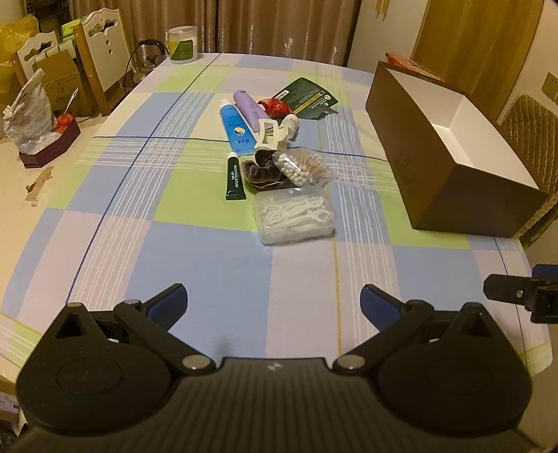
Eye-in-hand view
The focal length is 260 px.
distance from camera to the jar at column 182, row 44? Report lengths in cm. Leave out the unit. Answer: 55.9
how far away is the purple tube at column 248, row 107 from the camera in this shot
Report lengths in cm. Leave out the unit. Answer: 44.4
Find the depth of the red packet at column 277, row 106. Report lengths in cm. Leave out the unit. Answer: 43.4
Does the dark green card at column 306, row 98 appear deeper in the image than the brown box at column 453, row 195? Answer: Yes
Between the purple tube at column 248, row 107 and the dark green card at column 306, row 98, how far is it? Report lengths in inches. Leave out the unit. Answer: 4.9
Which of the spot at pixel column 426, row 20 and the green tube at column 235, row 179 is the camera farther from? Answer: spot at pixel column 426, row 20
